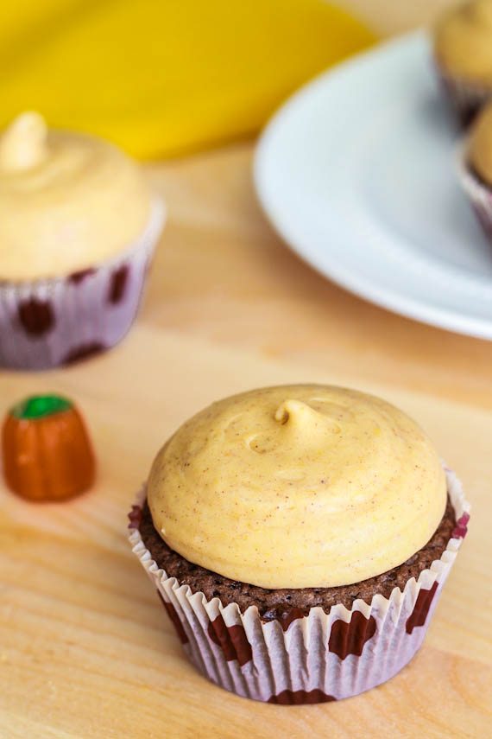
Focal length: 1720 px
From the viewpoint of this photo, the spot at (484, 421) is 44.9 cm away.
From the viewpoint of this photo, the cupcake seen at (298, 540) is 34.4 cm away.
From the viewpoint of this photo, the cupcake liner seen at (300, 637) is 35.1 cm away.
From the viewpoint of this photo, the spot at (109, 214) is 47.1 cm away.
